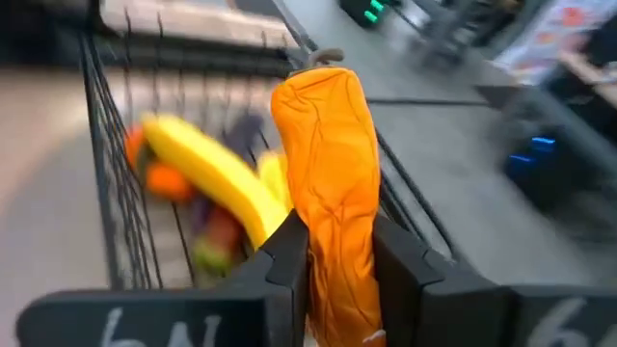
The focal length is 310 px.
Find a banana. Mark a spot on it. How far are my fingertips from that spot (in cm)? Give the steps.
Where the fingertips would meet: at (338, 226), depth: about 10.9 cm
Banana: at (210, 167), depth: about 26.5 cm
Ahead = object depth - fingertip depth = 26.5 - 10.9 = 15.6 cm
Right of the fingertips: about -9.2 cm
Down from the fingertips: about -2.3 cm
Distance = sqrt(ahead^2 + right^2 + down^2) = sqrt(15.6^2 + (-9.2)^2 + (-2.3)^2) = 18.3 cm
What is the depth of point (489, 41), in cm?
306.4
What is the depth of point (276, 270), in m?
0.065
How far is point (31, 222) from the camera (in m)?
0.244
